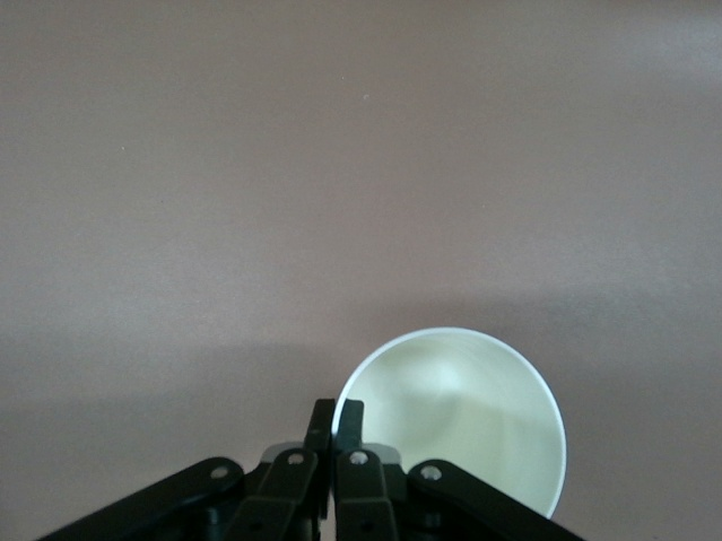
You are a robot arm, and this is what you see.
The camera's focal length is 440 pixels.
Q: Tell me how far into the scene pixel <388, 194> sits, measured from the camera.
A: Around 314 millimetres.
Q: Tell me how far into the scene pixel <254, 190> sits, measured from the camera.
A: Around 309 millimetres.
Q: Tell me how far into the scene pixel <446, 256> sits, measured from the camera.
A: Around 312 millimetres.
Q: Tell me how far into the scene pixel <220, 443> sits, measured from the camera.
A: Around 292 millimetres.
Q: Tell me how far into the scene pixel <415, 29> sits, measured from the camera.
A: Around 326 millimetres.
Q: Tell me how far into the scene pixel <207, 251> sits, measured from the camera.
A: Around 303 millimetres.
